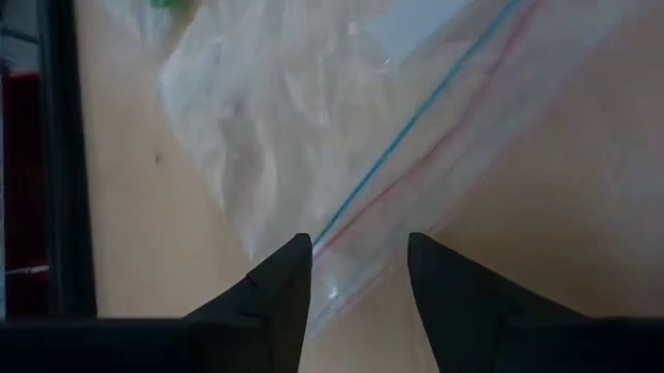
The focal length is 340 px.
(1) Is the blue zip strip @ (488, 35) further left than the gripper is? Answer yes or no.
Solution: No
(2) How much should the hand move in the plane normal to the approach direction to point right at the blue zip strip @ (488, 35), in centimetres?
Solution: Right by 4.0 centimetres, up by 6.5 centimetres
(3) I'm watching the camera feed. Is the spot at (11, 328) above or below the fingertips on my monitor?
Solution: Below
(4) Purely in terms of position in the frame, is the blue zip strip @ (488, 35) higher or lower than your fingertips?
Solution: Higher
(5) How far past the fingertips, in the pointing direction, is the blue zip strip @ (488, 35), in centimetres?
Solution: 2.3 centimetres
